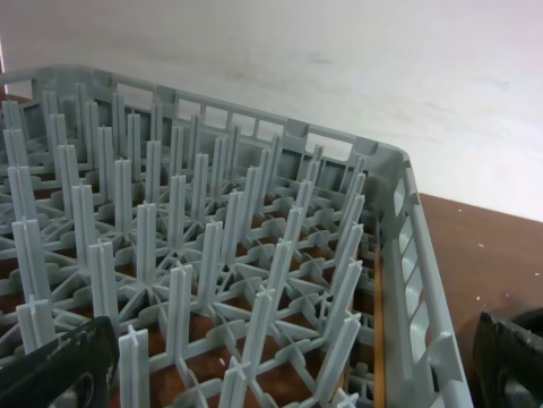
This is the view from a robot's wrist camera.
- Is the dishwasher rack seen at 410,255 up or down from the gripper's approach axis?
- Go down.
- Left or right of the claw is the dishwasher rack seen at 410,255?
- Easy: right.
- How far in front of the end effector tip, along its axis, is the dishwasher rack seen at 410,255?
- About 18.6cm, forward only.
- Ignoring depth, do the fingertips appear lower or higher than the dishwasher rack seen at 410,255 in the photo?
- The fingertips are lower in the photo.
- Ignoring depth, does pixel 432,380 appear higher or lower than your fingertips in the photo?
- In the photo, pixel 432,380 appears lower than the fingertips.
